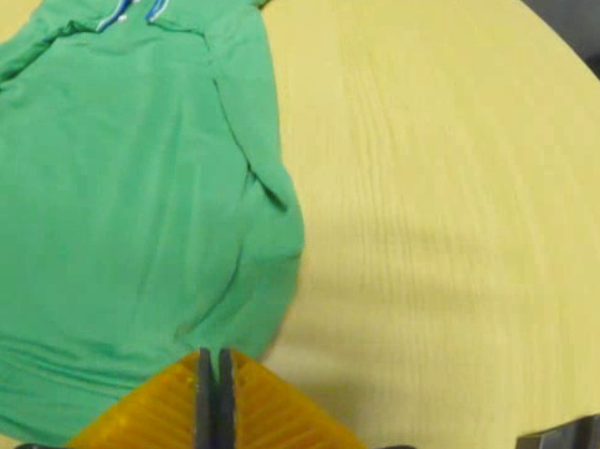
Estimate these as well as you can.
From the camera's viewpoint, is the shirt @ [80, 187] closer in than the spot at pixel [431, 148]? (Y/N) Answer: Y
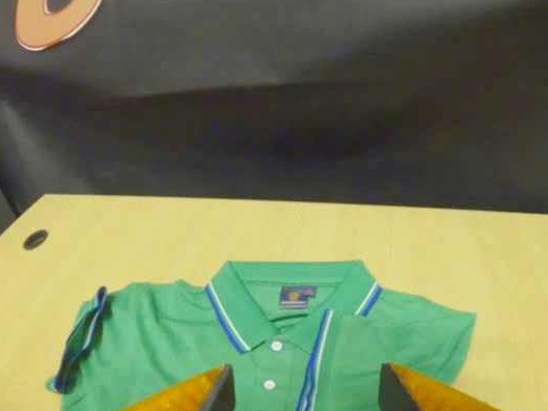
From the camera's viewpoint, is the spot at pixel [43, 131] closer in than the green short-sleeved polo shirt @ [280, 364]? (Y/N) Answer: N
